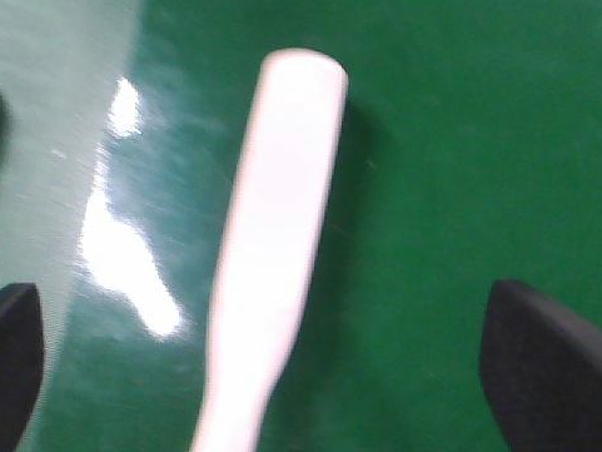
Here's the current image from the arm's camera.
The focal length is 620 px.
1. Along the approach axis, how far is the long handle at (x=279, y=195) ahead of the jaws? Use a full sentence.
Moving straight along its axis, the tool tip reaches the level of the long handle at (x=279, y=195) after 0.145 metres.
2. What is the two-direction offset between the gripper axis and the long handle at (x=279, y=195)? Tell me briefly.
You'd move 0.009 metres to the right and 0.035 metres down.
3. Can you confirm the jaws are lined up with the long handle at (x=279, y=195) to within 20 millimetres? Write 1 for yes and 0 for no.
0
